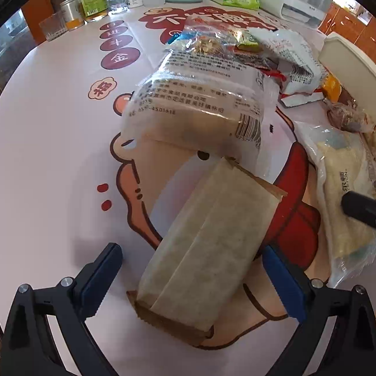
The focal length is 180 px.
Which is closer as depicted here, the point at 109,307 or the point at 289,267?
the point at 289,267

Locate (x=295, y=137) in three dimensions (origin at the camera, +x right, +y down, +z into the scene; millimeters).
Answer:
(107, -51, 149)

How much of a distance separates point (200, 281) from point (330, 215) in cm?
12.5

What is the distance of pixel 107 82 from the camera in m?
0.163

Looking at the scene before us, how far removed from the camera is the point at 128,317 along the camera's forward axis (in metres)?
0.099

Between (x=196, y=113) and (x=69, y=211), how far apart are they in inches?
4.74

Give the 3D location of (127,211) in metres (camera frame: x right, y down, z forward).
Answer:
(-0.043, 0.016, 0.122)

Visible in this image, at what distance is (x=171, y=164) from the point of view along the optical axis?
0.134m

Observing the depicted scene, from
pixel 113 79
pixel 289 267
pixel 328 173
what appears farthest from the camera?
pixel 113 79

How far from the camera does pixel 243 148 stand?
110 mm

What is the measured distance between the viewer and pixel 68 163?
0.132 metres

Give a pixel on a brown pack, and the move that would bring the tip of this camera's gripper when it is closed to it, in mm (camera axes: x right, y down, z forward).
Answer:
[206,246], offset (10, -5, -23)

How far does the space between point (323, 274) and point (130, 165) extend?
7.54 inches

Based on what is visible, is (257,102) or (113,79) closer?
(257,102)

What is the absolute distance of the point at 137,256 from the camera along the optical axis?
4.46 inches

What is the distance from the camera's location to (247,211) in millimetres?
112

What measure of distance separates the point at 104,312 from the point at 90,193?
9.4cm

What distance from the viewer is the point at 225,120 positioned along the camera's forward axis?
0.332 ft
